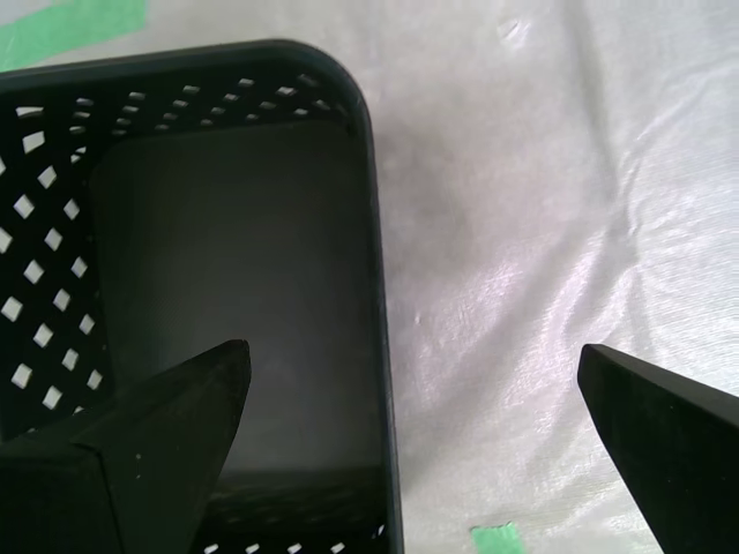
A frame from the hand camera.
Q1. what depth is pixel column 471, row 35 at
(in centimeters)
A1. Approx. 17.1 cm.

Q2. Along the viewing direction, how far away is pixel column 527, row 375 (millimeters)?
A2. Approx. 184 mm.

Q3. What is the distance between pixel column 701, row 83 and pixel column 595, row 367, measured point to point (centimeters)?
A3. Approx. 13.5 cm.

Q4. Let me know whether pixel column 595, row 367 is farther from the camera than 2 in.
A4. Yep.

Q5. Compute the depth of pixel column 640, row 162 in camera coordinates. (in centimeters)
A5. Approx. 17.0 cm.

